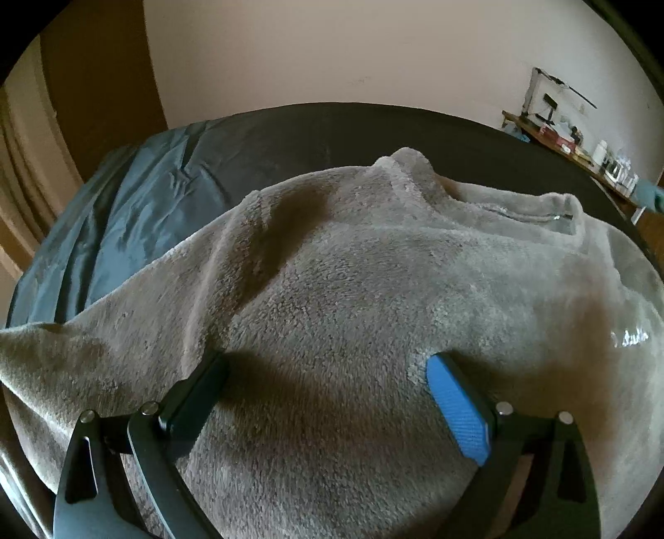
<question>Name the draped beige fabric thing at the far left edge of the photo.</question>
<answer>A curtain</answer>
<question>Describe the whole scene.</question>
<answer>A fuzzy grey-taupe garment is spread over a dark surface that looks like a bed, with two black gripper jaws reaching in from the bottom. Behind it are a plain pale wall, a curtain on the left, and a wooden surface holding small items on the right.</answer>
<question>From the camera, how far is the dark bed cover at (137, 214)?</question>
<answer>It's about 7.8 in away.</answer>
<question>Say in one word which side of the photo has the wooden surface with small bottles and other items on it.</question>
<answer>Right</answer>
